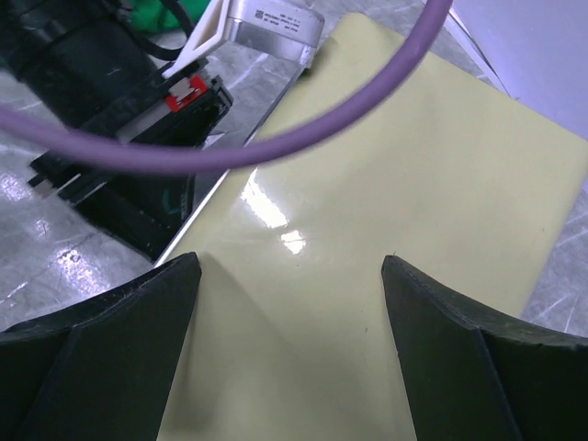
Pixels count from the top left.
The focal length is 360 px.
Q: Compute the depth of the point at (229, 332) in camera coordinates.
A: 0.147m
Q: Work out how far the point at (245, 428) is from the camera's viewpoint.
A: 0.141m
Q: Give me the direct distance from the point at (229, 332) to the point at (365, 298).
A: 0.058m
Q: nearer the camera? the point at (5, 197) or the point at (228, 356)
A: the point at (228, 356)
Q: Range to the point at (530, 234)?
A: 0.159m
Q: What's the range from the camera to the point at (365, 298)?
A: 0.152m
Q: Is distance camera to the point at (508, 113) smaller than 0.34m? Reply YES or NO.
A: YES
